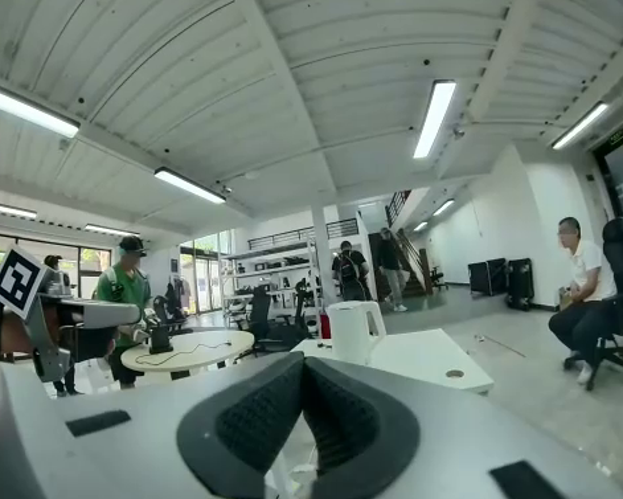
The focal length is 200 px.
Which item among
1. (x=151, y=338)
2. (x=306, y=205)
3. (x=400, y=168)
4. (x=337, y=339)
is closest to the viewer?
(x=337, y=339)

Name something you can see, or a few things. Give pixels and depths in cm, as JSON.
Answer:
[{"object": "kettle", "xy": [351, 331], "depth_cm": 64.9}]

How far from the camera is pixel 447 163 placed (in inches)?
107.44

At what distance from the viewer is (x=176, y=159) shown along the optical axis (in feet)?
6.996

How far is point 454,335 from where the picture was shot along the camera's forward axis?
2.365 m

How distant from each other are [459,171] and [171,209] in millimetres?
5524

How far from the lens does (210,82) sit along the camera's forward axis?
1.313m

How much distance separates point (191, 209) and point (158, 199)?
29.27 inches

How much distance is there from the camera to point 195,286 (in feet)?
16.589

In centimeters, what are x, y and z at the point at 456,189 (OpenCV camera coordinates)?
(353.4, -148.3, 418.7)

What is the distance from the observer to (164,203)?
3.101 meters

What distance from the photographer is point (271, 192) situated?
3521 mm

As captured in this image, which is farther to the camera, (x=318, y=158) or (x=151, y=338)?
(x=318, y=158)

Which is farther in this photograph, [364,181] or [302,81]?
[364,181]

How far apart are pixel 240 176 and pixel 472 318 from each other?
4.448 m

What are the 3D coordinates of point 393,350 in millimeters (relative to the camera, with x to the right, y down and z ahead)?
(364, 440, 785)

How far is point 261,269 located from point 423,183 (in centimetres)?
340.8

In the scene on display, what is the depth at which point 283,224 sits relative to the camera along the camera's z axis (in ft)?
17.288
